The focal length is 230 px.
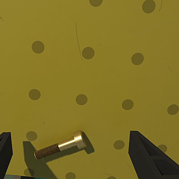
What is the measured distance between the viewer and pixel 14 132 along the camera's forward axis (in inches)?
5.81

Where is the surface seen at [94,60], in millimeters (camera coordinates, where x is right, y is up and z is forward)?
(3, 17, 137)

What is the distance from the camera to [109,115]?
14.9 cm

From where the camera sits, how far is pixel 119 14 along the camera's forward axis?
12.9cm

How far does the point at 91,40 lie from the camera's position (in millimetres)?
133

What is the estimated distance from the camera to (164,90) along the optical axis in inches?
5.77

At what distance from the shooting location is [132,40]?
5.31 inches

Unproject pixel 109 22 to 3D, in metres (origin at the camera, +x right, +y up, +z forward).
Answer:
(0.011, 0.038, 0.130)

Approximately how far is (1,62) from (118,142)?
9.2cm

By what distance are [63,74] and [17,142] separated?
57 mm

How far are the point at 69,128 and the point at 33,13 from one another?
7.5 cm

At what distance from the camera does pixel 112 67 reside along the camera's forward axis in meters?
0.139

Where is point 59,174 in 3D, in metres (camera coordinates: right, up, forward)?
(-0.021, -0.060, 0.161)

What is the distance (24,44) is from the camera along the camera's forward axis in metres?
0.130

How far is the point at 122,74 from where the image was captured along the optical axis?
141 millimetres

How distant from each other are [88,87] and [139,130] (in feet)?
0.149
